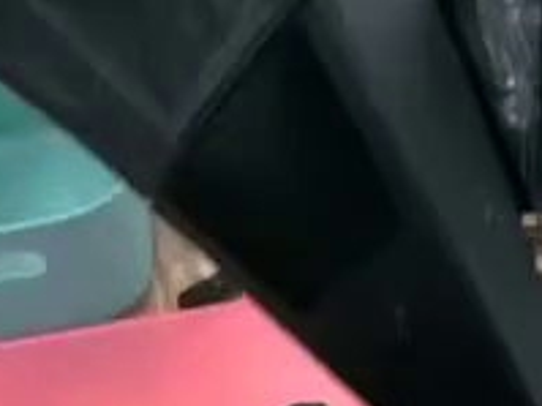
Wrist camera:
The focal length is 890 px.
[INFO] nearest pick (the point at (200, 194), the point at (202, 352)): point at (200, 194)
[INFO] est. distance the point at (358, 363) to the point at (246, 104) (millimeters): 21
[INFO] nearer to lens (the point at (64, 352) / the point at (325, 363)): point at (325, 363)
